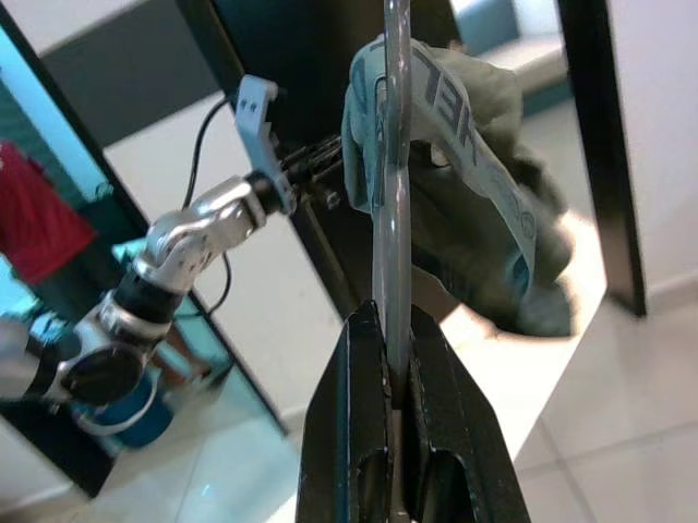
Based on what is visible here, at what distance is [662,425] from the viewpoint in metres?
0.894

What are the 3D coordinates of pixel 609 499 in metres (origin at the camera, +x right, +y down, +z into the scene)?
(0.524, 0.472, 0.854)

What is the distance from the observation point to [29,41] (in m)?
1.030

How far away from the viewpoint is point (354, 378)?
73 mm

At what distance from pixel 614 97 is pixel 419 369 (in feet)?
3.537

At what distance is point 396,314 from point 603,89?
3.503 ft

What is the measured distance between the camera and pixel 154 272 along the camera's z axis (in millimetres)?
399

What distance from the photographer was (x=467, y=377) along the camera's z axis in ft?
0.248

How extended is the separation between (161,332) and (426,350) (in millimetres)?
401

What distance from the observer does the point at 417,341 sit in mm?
79

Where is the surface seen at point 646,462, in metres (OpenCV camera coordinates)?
(0.607, 0.407, 0.869)

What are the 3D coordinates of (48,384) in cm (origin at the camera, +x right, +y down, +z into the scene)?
(-25.1, 11.0, 38.4)

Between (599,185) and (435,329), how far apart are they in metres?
1.128

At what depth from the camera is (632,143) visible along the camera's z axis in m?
0.938

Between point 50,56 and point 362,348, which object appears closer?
point 362,348

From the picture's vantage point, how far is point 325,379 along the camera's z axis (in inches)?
3.00

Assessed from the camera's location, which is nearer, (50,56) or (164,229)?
(164,229)

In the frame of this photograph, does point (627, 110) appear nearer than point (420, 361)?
No

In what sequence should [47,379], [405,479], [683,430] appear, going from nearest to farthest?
1. [405,479]
2. [47,379]
3. [683,430]

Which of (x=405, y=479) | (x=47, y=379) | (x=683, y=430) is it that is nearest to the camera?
(x=405, y=479)

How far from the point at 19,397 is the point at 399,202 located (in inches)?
16.64

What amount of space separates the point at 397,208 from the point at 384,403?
1.38 inches

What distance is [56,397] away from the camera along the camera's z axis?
39.2cm
